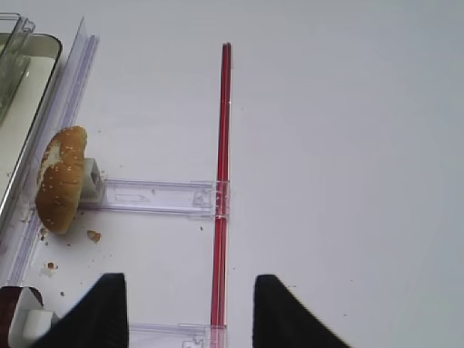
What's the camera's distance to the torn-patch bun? It's roughly 33.4cm from the lens.
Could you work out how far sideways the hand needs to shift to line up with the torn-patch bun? It comes to 9.7cm left.
